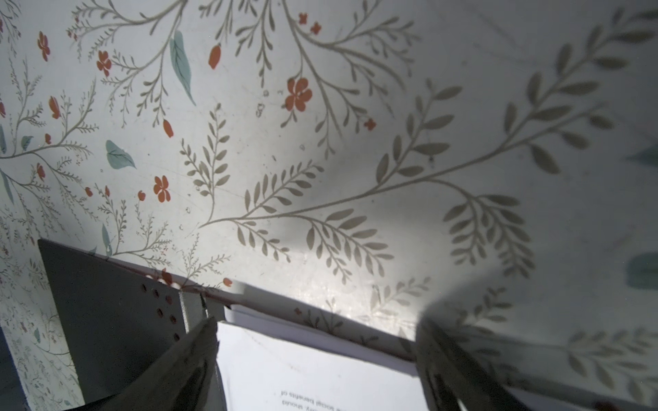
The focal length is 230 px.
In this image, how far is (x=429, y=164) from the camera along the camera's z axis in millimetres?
81

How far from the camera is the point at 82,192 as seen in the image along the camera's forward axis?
188 mm

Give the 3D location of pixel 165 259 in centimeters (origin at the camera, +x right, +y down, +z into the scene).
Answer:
(-10.5, 3.8, 16.0)

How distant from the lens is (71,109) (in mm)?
170

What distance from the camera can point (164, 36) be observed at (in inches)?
4.67

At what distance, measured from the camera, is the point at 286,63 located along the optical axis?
95 millimetres

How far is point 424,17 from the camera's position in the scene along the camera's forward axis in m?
0.07

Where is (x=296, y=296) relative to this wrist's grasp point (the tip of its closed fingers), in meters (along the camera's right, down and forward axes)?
(-0.010, -0.004, 0.024)

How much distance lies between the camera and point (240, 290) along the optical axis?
0.14m

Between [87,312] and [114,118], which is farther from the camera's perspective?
[87,312]

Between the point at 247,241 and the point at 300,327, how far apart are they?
0.166 ft

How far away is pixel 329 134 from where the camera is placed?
0.09 metres

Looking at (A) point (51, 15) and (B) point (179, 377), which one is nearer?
(B) point (179, 377)

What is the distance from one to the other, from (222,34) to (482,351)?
163 millimetres

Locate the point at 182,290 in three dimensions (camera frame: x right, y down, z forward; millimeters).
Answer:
(-92, 58, 158)

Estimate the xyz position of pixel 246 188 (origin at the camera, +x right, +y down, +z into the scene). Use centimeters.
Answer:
(-3.6, -0.6, 11.7)

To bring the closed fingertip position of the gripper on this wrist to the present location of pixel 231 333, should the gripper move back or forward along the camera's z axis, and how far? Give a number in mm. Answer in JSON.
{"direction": "forward", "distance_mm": 47}

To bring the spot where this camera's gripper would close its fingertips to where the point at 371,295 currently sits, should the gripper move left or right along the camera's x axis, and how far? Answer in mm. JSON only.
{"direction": "right", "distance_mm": 25}

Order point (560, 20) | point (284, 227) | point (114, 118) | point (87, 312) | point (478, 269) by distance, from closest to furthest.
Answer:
point (560, 20) → point (478, 269) → point (284, 227) → point (114, 118) → point (87, 312)

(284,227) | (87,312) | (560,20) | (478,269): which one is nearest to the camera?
(560,20)

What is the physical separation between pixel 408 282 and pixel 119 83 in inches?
7.55

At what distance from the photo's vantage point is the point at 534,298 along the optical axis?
7.7 centimetres

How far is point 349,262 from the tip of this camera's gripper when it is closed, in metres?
0.03

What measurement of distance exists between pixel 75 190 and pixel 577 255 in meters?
0.31

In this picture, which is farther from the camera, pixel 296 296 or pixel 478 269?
pixel 296 296

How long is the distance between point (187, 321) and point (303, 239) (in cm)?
11.8
